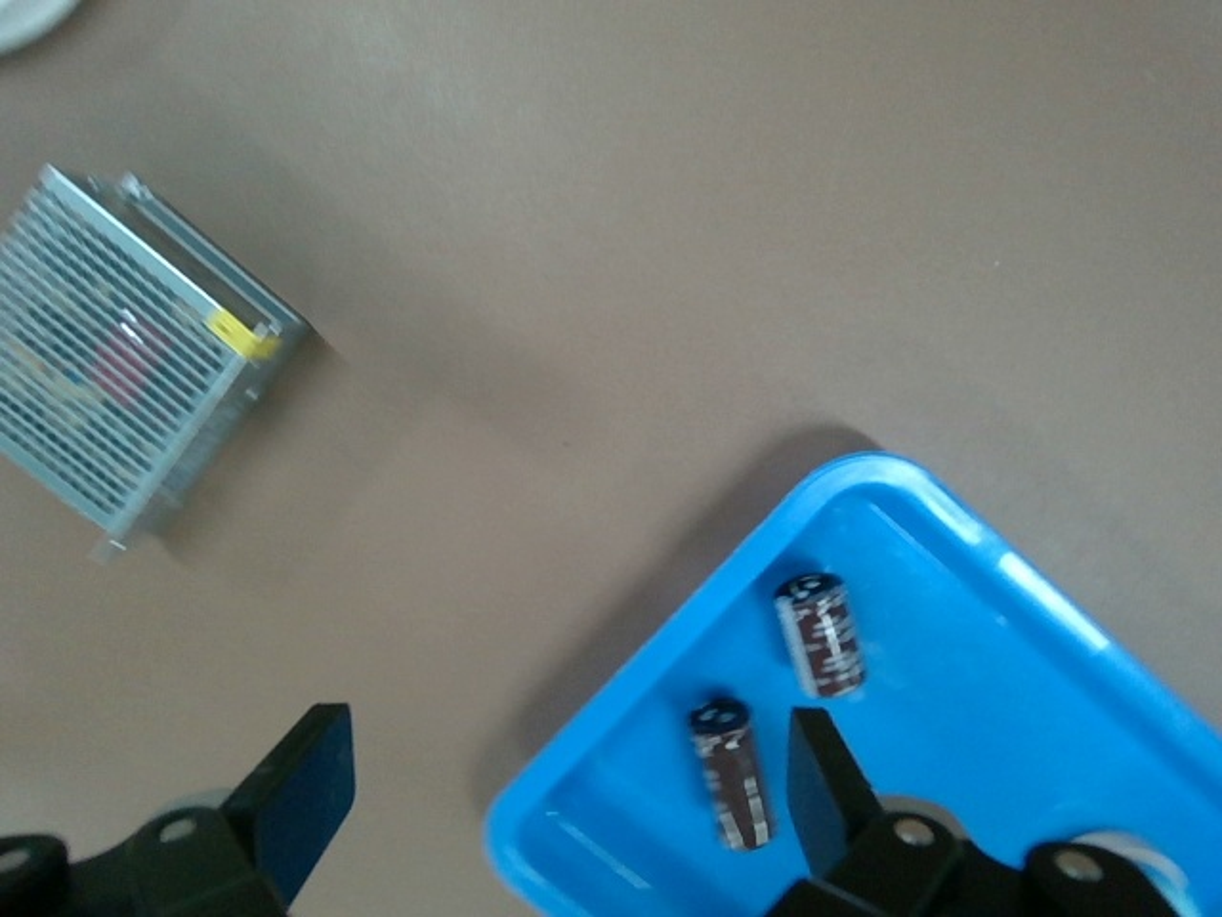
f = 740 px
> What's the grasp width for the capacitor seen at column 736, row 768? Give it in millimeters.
Something like 25 millimeters.
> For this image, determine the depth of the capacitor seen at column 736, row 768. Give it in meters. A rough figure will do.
It's roughly 0.32 meters from the lens.
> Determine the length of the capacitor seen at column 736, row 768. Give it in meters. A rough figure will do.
around 0.07 meters
